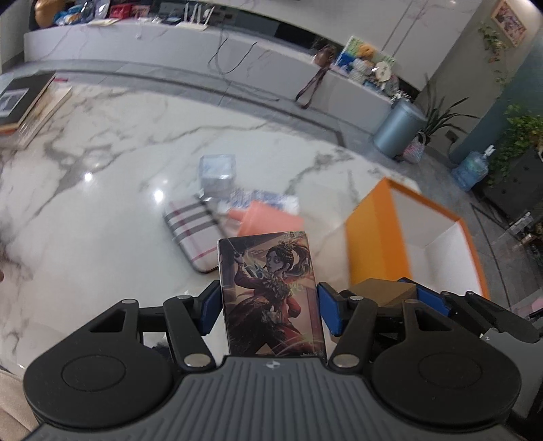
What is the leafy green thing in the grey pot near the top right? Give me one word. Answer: plant
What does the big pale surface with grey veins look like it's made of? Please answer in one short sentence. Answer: It looks like white marble with grey veins.
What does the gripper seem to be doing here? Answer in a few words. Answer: holding an illustrated box
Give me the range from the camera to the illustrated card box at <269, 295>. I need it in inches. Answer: 5.5
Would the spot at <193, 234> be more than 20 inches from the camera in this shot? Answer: no
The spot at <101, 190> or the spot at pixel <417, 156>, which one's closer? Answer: spot at <101, 190>
